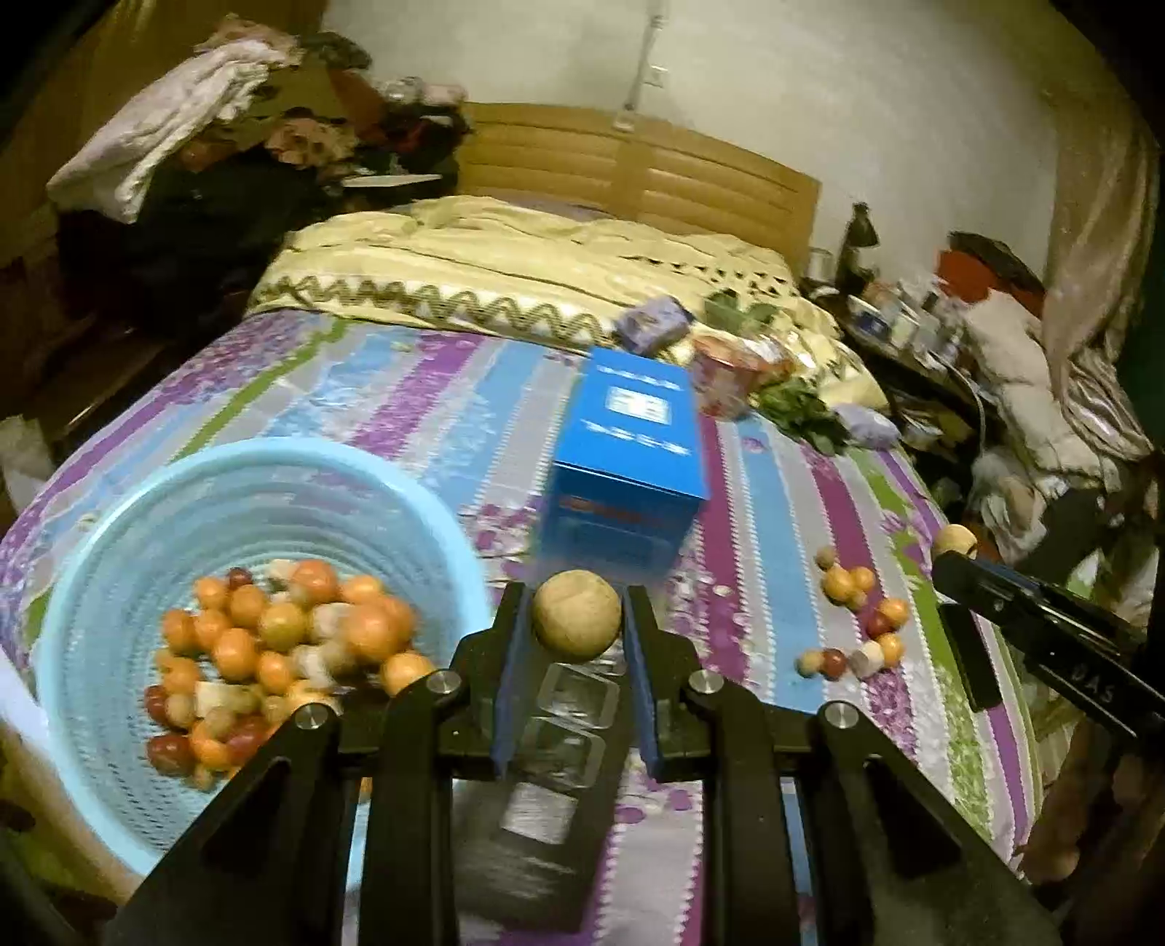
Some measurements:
Looking at the image, the round tan fruit @ <574, 615> is positioned relative to the blue box @ <625, 444> in this vertical direction: down.
With the blue box @ <625, 444> as reference, camera depth of the round tan fruit @ <574, 615>: closer.
